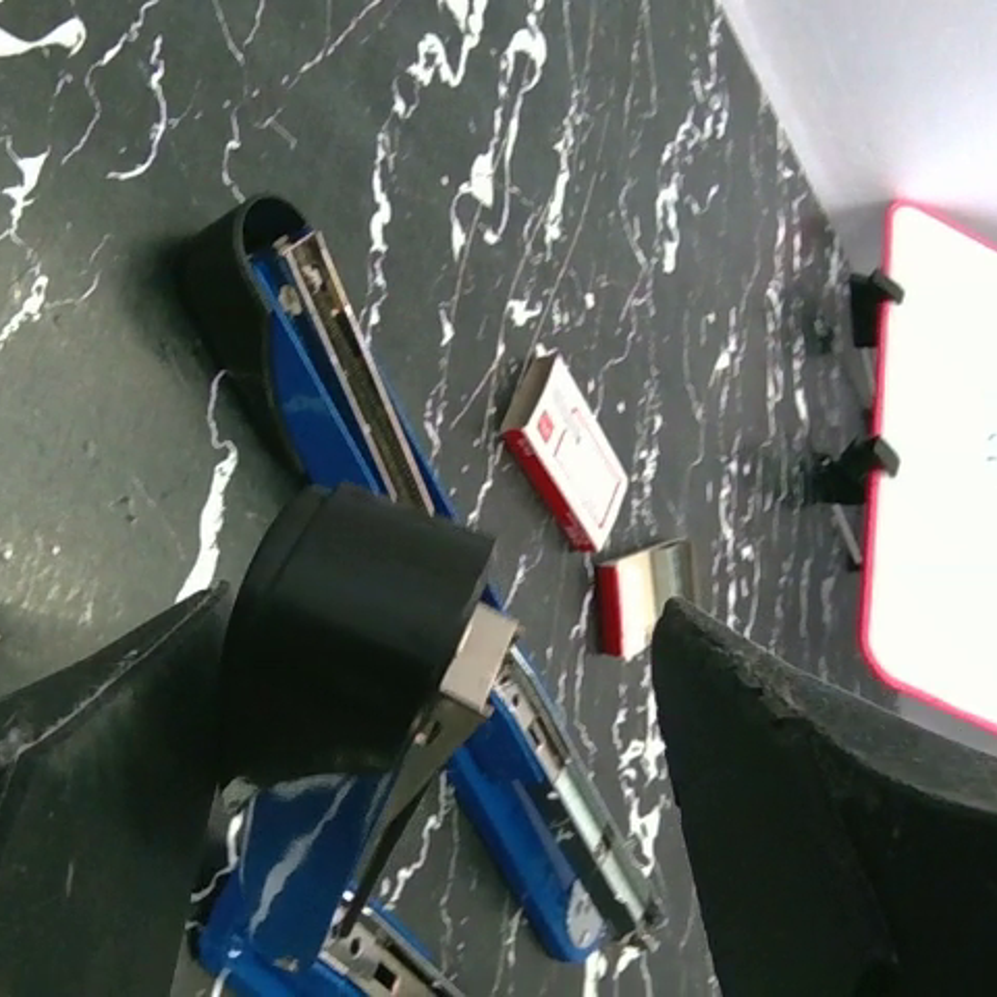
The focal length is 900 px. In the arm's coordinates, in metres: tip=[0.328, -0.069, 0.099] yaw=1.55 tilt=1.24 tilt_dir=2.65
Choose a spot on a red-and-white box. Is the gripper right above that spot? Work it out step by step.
Red-and-white box: pixel (551, 435)
Where the gripper would land: (135, 613)
Error right in the image ≈ 0.159 m
Error up in the image ≈ 0.065 m
Image right, in the arm's axes = (cos(yaw), sin(yaw)) = (cos(1.55), sin(1.55)) = (0.021, 1.000)
Image up, in the arm's axes = (-sin(yaw), cos(yaw)) = (-1.000, 0.021)
Move = error right · image right + error up · image up = 0.159 · (0.021, 1.000) + 0.065 · (-1.000, 0.021) = (-0.062, 0.160) m
New position = tip + move = (0.328, -0.069) + (-0.062, 0.160) = (0.266, 0.091) m
Length of the move = √((-0.062)² + 0.160²) = 0.172 m
Lined up (within 0.02 m)? 0.172 ≥ 0.02, so no
